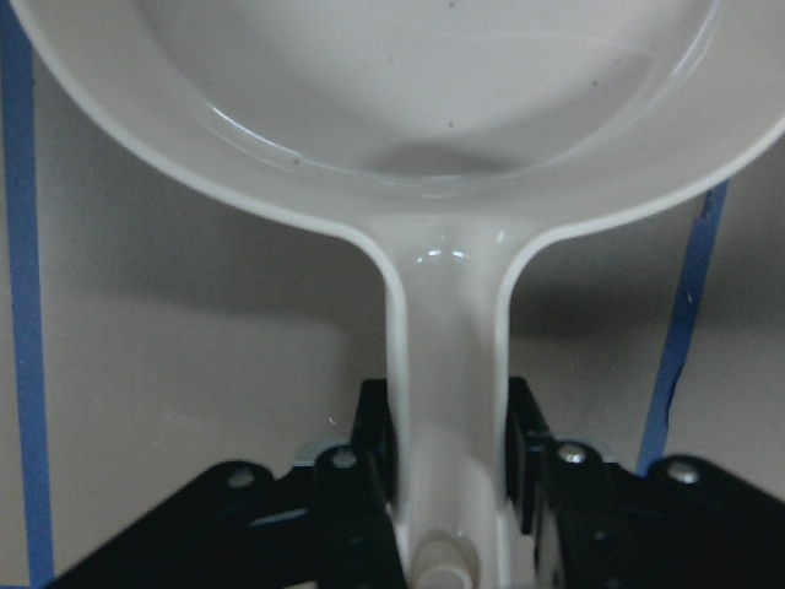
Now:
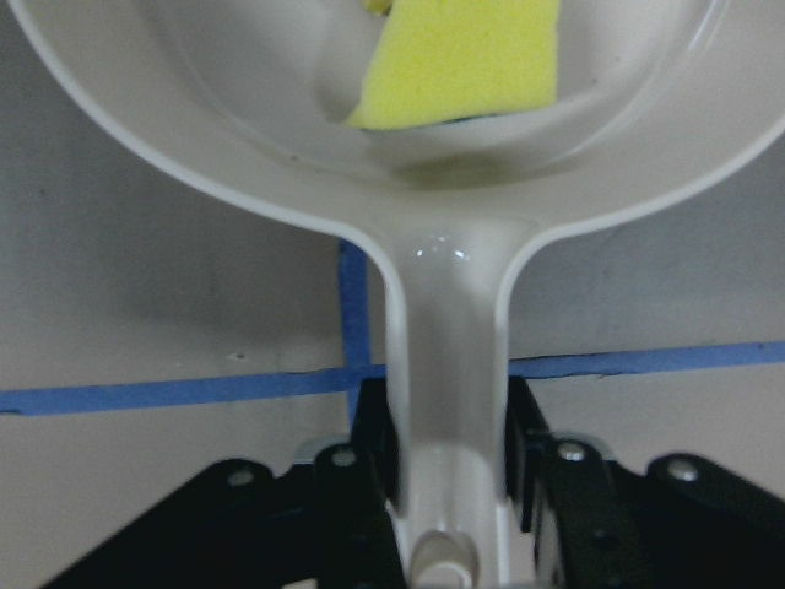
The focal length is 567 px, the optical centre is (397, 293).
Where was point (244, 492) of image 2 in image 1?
on the gripper
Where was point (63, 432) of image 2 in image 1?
out of view
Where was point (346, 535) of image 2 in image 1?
on the gripper
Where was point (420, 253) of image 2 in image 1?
moved
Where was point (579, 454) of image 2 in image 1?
on the gripper
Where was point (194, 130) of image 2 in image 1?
hidden
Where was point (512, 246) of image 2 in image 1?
moved
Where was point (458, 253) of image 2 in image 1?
moved
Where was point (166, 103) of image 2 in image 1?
hidden
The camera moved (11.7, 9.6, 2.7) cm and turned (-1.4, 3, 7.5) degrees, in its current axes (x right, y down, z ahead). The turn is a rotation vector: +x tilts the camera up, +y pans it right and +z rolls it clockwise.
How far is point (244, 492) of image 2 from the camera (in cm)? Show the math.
Match in image 1: it moves with the camera, so can't triangulate
Depth by eye: about 10.0 cm
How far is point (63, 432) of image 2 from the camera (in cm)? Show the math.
Match in image 1: out of view, so can't triangulate
Depth by eye: about 20.1 cm
